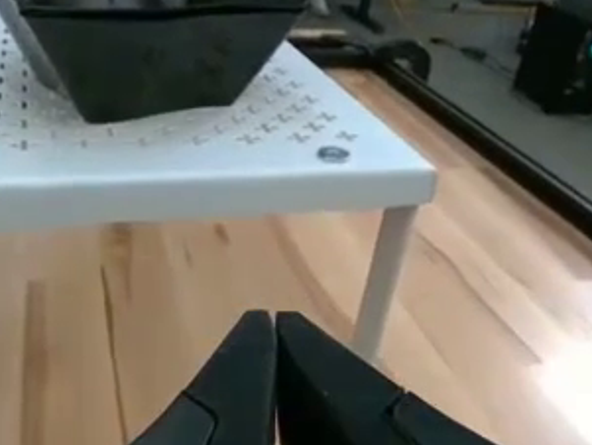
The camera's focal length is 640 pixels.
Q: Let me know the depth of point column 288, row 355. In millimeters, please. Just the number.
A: 92
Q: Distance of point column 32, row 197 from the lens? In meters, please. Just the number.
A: 0.153
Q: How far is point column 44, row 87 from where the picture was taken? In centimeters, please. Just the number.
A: 20.9
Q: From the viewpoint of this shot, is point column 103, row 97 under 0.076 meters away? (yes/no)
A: no
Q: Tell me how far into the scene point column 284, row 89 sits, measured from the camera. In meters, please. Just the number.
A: 0.237
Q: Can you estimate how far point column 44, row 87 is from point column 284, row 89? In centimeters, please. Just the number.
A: 8.4
